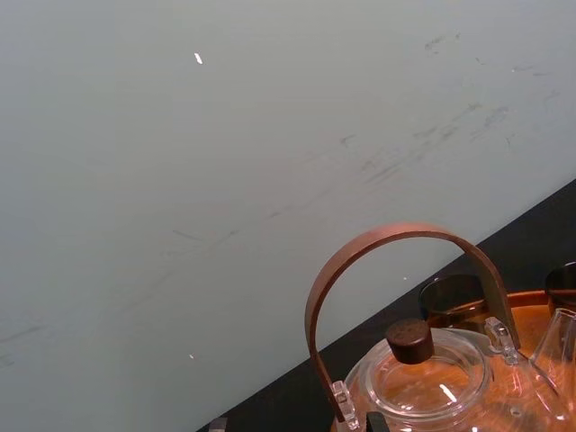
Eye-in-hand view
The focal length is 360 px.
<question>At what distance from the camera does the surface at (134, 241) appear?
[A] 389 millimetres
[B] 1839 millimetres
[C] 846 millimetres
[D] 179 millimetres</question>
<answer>A</answer>
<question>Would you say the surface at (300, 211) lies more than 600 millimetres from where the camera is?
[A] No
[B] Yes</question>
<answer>A</answer>
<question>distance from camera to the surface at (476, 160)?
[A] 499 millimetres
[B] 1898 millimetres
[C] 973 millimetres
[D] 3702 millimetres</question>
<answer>A</answer>
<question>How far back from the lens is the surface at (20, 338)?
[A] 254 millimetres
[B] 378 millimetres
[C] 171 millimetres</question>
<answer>B</answer>
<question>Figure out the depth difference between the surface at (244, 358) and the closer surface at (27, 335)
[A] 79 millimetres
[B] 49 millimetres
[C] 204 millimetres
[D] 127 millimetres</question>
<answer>A</answer>
